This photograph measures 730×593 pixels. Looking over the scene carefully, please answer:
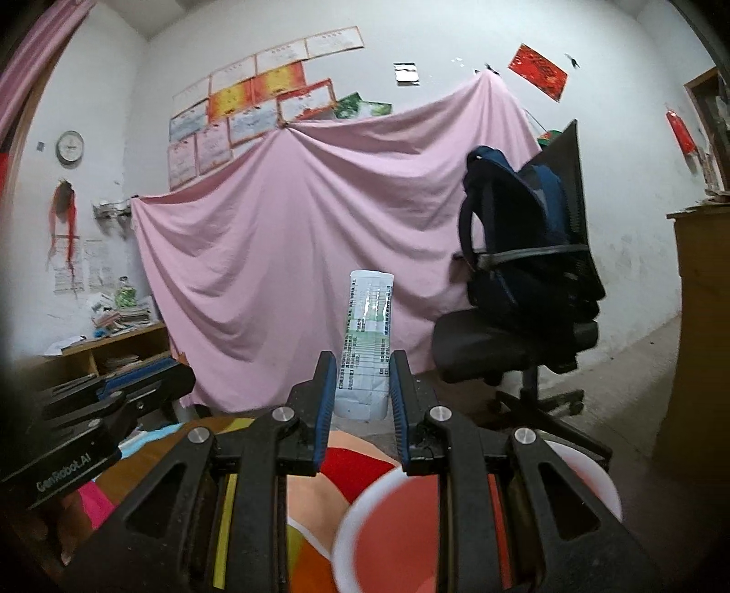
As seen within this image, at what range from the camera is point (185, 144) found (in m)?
1.10

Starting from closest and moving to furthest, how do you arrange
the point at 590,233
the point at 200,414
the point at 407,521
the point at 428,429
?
the point at 428,429, the point at 407,521, the point at 590,233, the point at 200,414

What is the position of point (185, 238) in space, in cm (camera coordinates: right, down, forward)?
(-78.1, -23.2, 106.2)

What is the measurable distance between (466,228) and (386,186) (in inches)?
17.03

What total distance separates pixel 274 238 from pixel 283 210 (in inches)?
4.67

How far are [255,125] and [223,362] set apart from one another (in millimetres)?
1081

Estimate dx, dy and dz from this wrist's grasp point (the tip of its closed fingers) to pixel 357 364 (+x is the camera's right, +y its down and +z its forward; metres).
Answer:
(-0.002, -0.004, -0.009)

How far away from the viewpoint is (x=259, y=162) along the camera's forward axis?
3.481 ft

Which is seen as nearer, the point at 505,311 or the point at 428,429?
the point at 428,429

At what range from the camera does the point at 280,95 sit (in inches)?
41.14

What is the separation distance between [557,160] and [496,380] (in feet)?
2.08

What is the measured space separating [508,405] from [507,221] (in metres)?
0.68

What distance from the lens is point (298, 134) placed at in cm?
104.1

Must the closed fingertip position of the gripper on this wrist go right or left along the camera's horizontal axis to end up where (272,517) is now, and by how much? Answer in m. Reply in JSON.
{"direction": "left", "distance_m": 0.020}

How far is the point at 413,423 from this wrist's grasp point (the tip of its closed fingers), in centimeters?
5.6

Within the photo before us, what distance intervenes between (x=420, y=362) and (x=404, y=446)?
3.381ft

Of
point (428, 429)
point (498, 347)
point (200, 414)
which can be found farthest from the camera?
point (200, 414)

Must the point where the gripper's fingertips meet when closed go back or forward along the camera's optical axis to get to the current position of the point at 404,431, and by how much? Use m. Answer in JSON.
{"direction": "back", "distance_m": 0.053}

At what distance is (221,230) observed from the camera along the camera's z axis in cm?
107.3

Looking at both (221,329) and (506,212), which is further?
(221,329)

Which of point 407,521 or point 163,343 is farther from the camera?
point 163,343

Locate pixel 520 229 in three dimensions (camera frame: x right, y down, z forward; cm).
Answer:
(34.2, -13.1, 52.0)

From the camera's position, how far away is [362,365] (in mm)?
120

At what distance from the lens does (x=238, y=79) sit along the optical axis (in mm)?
1055

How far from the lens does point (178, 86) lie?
1083 mm

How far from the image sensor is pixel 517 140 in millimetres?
917

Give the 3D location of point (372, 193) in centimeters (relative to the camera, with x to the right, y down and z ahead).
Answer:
(4.5, -37.4, 103.2)
